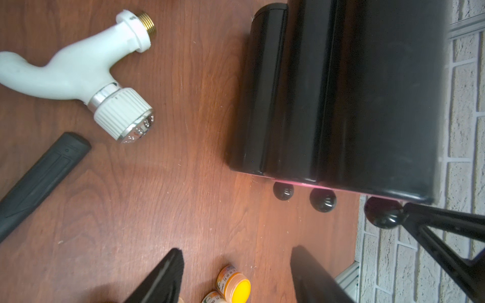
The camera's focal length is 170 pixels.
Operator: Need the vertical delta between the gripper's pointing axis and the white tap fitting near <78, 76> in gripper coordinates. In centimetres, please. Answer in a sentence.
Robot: For the arm to point straight at the white tap fitting near <78, 76>, its up/down shift in the gripper's own frame is 8.1 cm up.
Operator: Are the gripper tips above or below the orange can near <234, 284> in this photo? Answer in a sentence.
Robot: The gripper tips appear above the orange can near <234, 284> in the photo.
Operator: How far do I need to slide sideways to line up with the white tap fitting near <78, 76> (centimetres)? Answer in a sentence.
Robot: Taken left-right from the claw, the white tap fitting near <78, 76> is located 11.0 cm to the left.
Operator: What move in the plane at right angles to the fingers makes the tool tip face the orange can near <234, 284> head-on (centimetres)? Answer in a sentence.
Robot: Relative to where the gripper currently aims, the orange can near <234, 284> lies 0.6 cm to the left and 14.0 cm down.
